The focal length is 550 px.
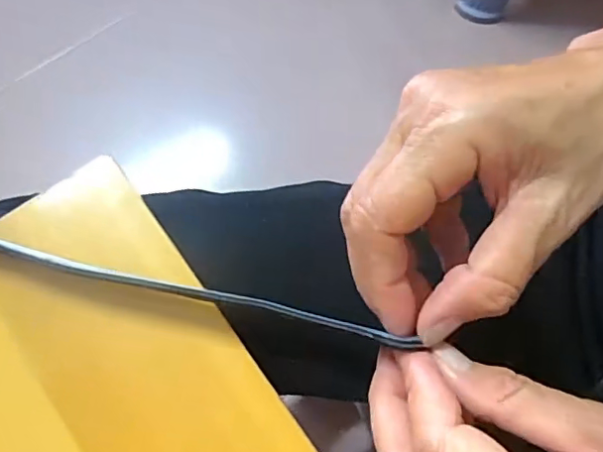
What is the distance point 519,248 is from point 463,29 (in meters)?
0.904

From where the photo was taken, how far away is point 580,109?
0.557 ft

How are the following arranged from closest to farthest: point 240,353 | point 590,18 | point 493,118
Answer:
point 493,118 → point 240,353 → point 590,18

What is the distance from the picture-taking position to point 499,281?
0.177 m

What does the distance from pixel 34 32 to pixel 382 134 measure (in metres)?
0.697

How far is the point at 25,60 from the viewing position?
1061 mm

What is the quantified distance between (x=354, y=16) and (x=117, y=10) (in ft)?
1.433

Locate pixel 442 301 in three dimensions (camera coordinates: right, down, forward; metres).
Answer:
(0.047, 0.025, 0.184)

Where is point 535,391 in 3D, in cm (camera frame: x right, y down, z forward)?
(7.5, 5.3, 17.9)

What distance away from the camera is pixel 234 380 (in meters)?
0.224

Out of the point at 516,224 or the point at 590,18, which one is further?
the point at 590,18

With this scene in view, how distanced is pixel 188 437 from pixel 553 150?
0.171 m

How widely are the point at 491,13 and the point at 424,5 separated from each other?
0.159 meters

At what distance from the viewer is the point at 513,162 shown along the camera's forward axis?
172 millimetres

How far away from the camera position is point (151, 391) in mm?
225

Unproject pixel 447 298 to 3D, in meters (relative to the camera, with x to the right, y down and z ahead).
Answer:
(0.048, 0.024, 0.183)

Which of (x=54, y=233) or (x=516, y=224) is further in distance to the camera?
(x=54, y=233)

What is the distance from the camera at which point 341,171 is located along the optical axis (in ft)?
3.756

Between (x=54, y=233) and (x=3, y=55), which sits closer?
(x=54, y=233)

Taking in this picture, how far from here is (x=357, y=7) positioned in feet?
3.188

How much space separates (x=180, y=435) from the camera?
221 mm

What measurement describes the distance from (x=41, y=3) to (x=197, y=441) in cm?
101.4

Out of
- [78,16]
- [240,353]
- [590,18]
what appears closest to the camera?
[240,353]
